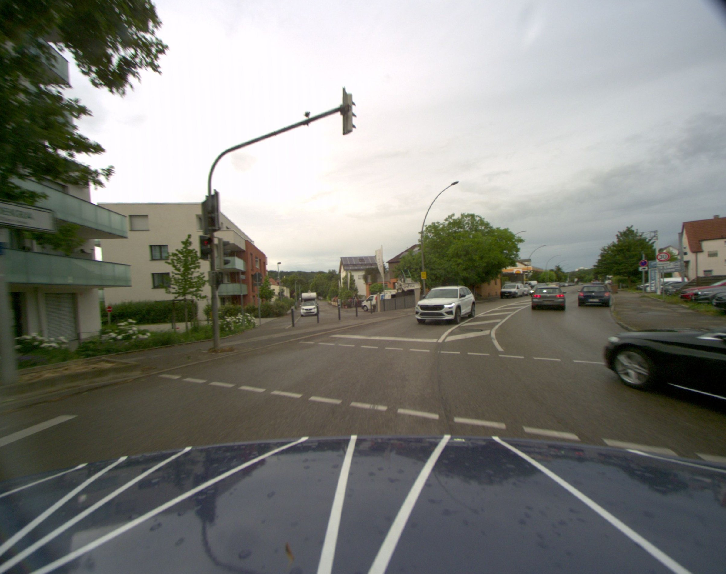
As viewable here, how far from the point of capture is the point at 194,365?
21.2 ft

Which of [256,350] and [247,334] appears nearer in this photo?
[256,350]

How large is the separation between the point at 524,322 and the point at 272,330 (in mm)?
11841

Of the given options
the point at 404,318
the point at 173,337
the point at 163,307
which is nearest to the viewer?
the point at 173,337

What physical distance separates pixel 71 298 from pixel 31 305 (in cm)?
226

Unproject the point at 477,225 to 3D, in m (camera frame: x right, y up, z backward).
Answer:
(13.97, 7.44, -34.43)

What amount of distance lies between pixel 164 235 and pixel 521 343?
106 feet

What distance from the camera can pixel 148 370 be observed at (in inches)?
237

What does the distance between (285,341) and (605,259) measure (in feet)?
170

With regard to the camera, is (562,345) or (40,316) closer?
(562,345)

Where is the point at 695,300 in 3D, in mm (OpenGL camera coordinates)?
(16695, -717, -14371)

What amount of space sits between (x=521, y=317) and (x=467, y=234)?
19.9 m

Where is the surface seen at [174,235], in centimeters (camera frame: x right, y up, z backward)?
(-1941, 521, -2794)

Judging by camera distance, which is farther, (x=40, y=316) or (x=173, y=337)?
(x=40, y=316)

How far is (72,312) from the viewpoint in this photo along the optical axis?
14.4 meters

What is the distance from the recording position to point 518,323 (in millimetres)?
12560

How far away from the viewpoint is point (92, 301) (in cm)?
1554

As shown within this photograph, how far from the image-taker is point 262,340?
954 cm

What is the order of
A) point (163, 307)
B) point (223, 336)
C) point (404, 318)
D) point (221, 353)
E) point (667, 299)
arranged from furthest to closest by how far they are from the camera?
point (163, 307) > point (667, 299) > point (404, 318) > point (223, 336) > point (221, 353)

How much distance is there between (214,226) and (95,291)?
14986mm

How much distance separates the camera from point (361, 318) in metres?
16.9

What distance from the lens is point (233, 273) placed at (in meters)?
34.1

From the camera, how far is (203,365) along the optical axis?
21.0 feet
